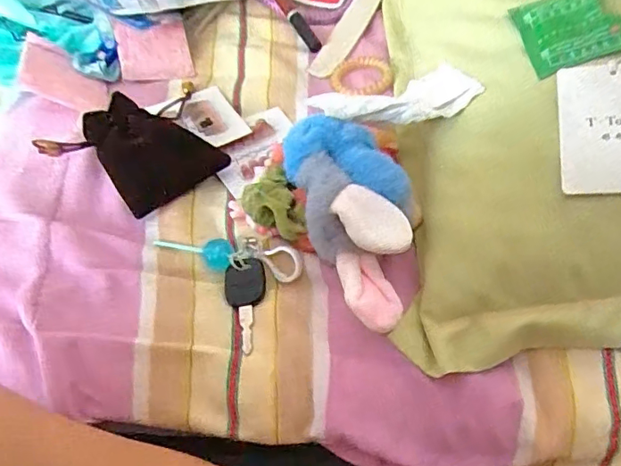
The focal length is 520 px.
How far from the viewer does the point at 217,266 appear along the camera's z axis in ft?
1.122

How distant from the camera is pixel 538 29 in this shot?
345mm

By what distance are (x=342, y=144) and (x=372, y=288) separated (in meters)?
0.094

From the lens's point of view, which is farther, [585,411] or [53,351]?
[53,351]

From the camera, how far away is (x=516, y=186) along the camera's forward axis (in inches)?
11.73

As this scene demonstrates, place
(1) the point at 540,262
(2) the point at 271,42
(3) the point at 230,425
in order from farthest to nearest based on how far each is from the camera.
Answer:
(2) the point at 271,42, (3) the point at 230,425, (1) the point at 540,262

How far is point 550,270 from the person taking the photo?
0.279 meters

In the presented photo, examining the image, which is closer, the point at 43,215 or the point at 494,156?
the point at 494,156

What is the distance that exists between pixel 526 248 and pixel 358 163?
0.113 m

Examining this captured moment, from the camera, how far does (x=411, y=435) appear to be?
0.293 metres

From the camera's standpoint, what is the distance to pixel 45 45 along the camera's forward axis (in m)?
0.482

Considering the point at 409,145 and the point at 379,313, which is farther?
the point at 409,145

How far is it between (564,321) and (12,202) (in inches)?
15.09

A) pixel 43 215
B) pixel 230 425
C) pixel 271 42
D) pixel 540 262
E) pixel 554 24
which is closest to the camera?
pixel 540 262

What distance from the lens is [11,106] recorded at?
469 millimetres

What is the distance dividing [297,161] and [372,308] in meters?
0.105

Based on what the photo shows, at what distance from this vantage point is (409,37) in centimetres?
46.5

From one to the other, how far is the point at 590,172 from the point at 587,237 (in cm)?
3.7

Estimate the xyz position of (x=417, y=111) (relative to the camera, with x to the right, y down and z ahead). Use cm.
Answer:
(7.1, -7.9, 34.1)

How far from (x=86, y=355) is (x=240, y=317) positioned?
0.093m

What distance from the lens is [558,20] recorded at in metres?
0.340

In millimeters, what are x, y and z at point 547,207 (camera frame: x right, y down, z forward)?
(135, -15, 282)

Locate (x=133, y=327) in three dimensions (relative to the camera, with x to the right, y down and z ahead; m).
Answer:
(-0.106, 0.058, 0.327)
